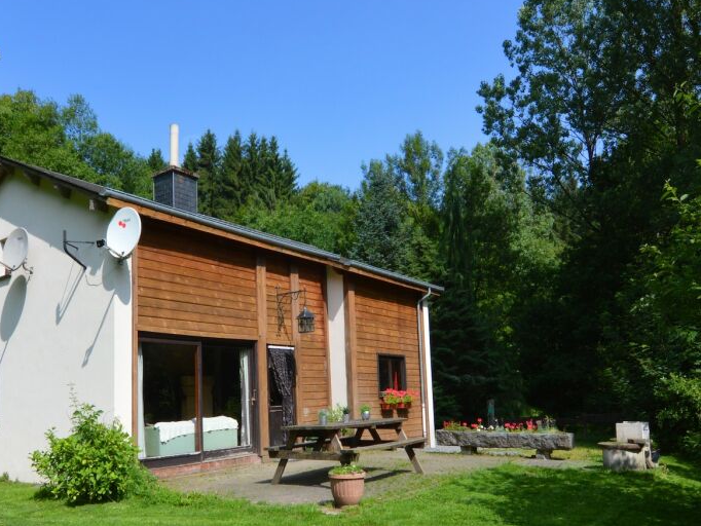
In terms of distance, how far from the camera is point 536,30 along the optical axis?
2801 centimetres

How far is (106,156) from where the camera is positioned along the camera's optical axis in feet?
129

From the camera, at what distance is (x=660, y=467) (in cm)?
1108

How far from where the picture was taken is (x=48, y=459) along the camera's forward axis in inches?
321

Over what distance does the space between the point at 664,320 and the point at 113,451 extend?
22.5 feet

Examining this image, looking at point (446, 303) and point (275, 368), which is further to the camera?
point (446, 303)

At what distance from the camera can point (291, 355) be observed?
41.8 ft

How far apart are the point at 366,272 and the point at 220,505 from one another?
27.4ft

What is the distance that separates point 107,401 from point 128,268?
2.02 m

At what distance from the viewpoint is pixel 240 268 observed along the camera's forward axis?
1180 cm

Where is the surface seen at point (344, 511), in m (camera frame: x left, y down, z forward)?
(0.07, 2.71, 6.78)

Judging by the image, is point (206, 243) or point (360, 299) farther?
point (360, 299)

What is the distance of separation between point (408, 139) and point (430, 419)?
87.4 feet

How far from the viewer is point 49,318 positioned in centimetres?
1033

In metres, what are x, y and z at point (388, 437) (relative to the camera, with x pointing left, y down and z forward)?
(-0.90, 4.30, 15.52)

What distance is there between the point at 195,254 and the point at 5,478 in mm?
5099

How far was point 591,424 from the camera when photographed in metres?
20.5

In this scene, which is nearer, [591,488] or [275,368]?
[591,488]

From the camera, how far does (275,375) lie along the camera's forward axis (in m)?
12.2

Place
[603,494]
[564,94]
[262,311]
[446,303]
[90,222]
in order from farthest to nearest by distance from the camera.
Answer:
[564,94] > [446,303] > [262,311] > [90,222] > [603,494]

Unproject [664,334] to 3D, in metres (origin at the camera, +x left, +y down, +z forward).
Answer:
(-7.53, 1.78, 16.03)

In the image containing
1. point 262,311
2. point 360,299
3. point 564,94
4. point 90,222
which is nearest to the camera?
point 90,222

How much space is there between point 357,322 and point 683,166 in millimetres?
10727
